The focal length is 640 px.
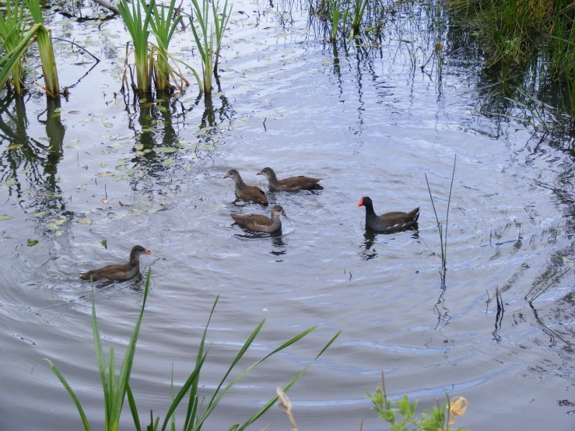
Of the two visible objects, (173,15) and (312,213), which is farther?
(173,15)

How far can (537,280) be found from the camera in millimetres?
6738

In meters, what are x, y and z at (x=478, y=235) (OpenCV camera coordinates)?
(2.32, 0.24, 7.77)

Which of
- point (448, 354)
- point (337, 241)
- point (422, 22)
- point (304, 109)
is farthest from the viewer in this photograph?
point (422, 22)

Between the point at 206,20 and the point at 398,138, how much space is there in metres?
3.91

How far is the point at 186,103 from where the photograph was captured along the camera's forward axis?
12.1 metres

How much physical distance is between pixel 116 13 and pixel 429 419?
15998 millimetres

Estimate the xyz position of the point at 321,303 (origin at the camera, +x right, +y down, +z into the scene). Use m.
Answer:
(0.36, 0.91, 6.66)

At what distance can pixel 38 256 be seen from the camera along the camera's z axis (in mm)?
7547

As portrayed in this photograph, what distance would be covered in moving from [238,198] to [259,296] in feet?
9.39

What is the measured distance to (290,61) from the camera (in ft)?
44.4

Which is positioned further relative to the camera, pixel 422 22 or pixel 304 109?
pixel 422 22

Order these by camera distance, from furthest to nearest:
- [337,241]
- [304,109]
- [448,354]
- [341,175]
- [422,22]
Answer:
[422,22] → [304,109] → [341,175] → [337,241] → [448,354]

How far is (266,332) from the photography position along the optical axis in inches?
244

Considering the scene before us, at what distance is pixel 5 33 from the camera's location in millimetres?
10688

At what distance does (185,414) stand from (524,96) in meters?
8.86

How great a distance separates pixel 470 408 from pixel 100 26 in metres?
13.7

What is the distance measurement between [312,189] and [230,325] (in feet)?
11.6

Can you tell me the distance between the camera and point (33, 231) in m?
8.08

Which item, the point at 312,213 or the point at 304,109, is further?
the point at 304,109

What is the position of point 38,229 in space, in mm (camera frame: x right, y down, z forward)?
(-3161, 173, 8133)

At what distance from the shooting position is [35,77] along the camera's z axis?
12617mm

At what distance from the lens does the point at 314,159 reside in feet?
33.0
